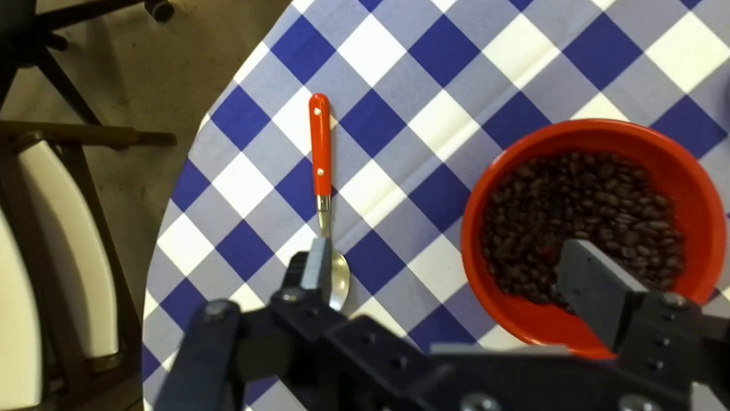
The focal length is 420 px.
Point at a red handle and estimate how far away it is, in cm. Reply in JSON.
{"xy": [317, 101], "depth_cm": 34.8}
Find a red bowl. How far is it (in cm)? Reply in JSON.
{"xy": [540, 324], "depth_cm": 32.6}
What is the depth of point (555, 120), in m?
0.323
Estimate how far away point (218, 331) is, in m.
0.097
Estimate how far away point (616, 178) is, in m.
0.303
